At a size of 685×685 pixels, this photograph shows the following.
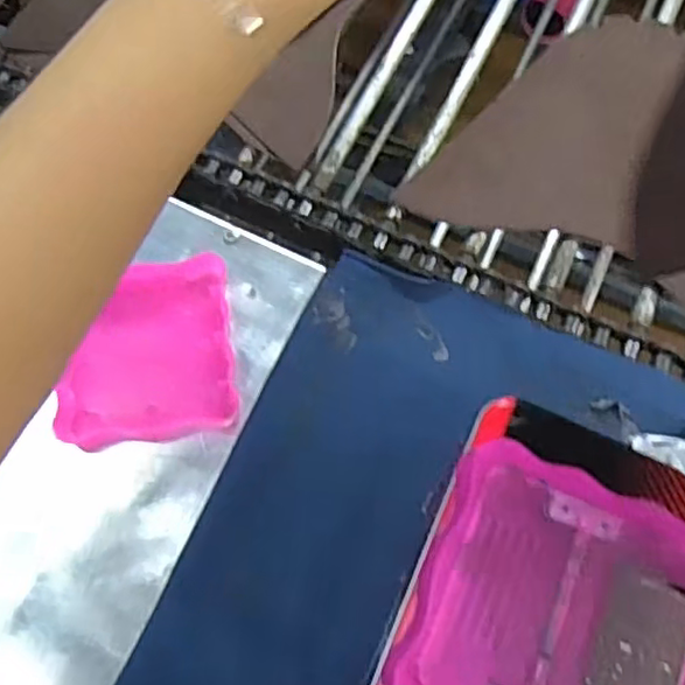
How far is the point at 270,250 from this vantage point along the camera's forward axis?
476 millimetres

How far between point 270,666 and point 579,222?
1.071 ft

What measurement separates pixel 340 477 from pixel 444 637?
0.146 m

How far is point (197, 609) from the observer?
0.401 m

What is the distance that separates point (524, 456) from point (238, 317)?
0.707 feet

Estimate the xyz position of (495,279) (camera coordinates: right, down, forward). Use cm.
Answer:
(10.0, -4.3, 49.1)

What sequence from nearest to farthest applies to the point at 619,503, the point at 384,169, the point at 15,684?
the point at 619,503 → the point at 15,684 → the point at 384,169

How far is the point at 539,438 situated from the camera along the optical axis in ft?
1.135

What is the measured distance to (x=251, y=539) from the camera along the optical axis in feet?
1.344

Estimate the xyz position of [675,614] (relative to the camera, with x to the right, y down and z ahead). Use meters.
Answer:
(0.120, 0.097, 0.289)

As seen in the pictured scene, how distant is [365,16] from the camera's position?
0.534 meters

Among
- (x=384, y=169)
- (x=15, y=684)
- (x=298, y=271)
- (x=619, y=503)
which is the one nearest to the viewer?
(x=619, y=503)

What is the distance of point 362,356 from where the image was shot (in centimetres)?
44.4

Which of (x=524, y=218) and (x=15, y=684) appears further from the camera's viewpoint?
(x=524, y=218)

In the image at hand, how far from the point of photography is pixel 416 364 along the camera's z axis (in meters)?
0.443

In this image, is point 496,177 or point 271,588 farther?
point 496,177

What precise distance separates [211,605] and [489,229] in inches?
11.45

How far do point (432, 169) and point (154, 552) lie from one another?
310 millimetres

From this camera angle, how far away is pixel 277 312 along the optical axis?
1.512 ft

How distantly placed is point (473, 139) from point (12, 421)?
386mm

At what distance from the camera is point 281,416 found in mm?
432

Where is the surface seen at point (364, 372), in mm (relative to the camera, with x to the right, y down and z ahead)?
(12, 17, 441)

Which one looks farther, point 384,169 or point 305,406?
point 384,169
